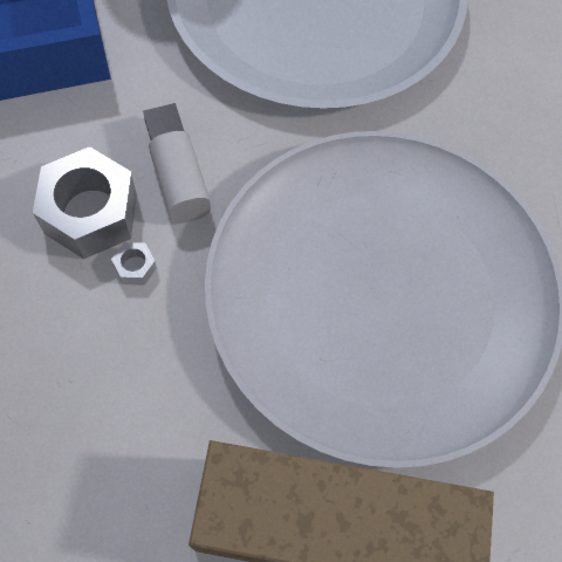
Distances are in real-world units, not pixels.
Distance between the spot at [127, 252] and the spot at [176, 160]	4.5cm
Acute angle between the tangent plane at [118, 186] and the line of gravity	90°
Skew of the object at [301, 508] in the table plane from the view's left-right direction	9°
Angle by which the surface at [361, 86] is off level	24°
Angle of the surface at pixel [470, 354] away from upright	90°
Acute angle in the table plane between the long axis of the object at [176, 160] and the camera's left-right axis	72°
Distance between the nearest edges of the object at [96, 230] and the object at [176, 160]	1.1cm
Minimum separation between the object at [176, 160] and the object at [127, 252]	1.6cm
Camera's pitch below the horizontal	67°
